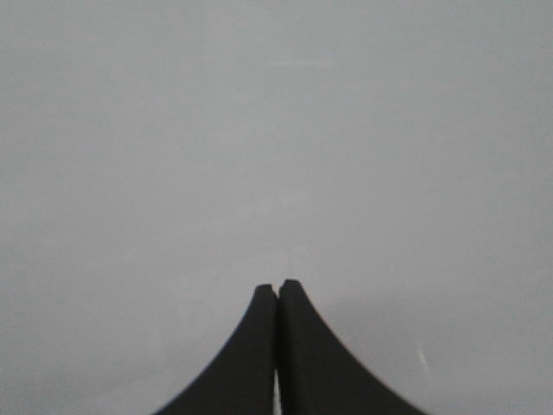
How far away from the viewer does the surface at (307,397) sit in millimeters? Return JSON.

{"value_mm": 65}

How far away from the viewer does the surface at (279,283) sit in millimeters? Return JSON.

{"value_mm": 288}

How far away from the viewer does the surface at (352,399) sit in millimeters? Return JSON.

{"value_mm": 64}

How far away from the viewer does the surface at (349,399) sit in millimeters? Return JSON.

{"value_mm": 64}

